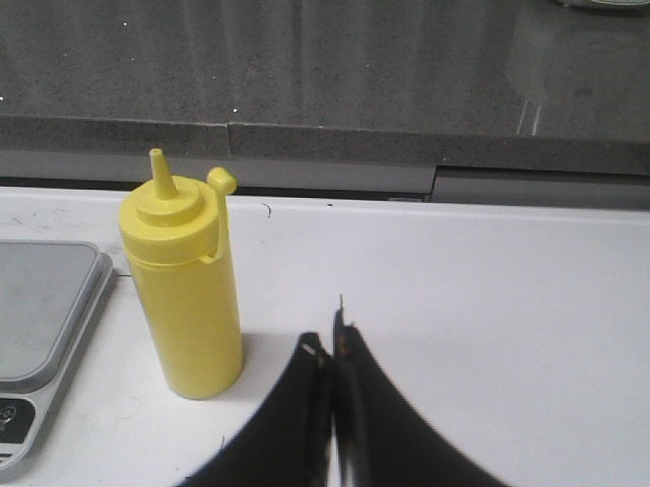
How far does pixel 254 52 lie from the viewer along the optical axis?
656 millimetres

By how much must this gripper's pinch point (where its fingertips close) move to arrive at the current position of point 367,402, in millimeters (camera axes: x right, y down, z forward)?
(4, -4, -35)

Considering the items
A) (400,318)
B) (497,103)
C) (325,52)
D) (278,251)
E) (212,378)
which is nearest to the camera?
(212,378)

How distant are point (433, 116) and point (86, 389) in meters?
0.41

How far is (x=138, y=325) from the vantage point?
429 mm

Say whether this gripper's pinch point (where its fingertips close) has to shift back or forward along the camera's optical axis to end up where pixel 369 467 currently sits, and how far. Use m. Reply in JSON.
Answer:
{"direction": "back", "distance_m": 0.052}

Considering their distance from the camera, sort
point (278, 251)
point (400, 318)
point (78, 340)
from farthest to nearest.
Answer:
point (278, 251) > point (400, 318) > point (78, 340)

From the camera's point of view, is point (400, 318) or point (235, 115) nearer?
point (400, 318)

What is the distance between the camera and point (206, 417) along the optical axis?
366 mm

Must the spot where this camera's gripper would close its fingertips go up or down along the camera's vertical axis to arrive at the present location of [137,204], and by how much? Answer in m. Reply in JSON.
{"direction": "up", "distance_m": 0.047}

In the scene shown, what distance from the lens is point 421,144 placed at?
0.51 m

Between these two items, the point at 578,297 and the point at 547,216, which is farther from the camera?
the point at 547,216

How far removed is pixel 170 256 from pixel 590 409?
0.33 metres

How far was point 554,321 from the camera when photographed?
44.5 cm

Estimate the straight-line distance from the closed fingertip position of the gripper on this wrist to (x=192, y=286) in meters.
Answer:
0.20

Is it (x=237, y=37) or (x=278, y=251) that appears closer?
(x=278, y=251)

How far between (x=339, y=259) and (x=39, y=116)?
33.7cm

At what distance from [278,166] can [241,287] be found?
0.15 m

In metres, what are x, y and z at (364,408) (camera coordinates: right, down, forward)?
(0.007, 0.028, 0.080)

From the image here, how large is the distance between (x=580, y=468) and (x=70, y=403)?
365mm

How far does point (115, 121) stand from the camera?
1.674ft

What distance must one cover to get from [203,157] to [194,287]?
0.27 meters

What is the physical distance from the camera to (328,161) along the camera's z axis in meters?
0.55

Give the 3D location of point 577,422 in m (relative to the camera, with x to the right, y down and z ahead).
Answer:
(0.188, 0.140, 0.371)

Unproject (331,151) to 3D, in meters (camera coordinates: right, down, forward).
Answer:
(0.010, -0.084, 0.521)

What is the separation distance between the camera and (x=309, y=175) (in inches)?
21.98

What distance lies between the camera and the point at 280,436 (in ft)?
0.24
